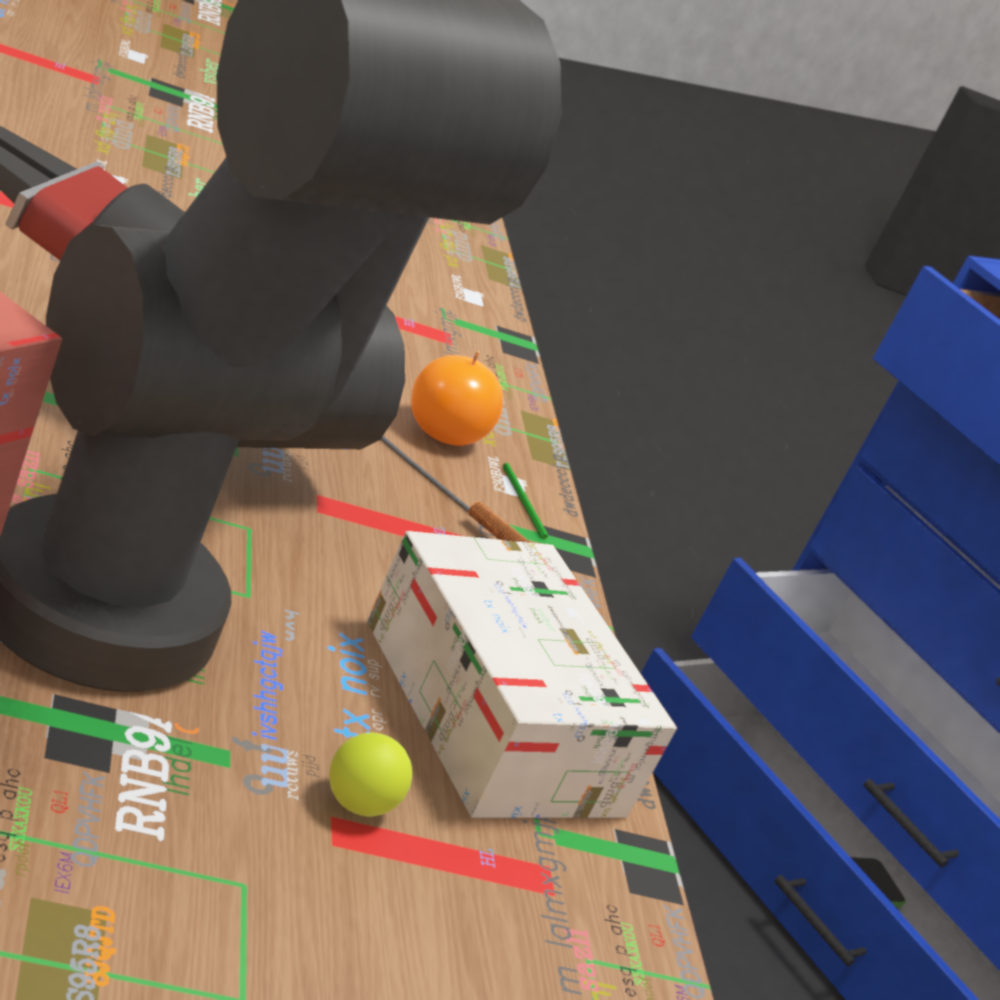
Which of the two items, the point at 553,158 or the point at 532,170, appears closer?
the point at 532,170

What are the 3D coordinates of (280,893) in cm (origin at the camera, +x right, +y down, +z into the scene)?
(-9.8, 17.6, 83.2)

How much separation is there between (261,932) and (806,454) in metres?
2.430

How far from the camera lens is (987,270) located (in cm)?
201.2

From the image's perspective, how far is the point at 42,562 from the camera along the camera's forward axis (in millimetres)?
911

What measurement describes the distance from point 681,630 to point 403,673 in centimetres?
149.9

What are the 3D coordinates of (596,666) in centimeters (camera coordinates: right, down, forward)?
(5.0, 8.7, 97.1)

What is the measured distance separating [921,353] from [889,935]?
60.6 centimetres

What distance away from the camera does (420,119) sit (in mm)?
710

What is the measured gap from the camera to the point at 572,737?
92.4cm

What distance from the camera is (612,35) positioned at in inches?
186.44

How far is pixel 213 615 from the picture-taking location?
0.929 m

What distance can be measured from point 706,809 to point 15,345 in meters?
1.408

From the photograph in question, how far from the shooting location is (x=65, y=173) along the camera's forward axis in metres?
1.109

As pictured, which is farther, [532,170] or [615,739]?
[615,739]

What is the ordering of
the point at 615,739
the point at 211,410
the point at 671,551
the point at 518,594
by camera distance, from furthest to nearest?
the point at 671,551 > the point at 518,594 > the point at 615,739 > the point at 211,410

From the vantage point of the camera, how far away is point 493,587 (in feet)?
3.275
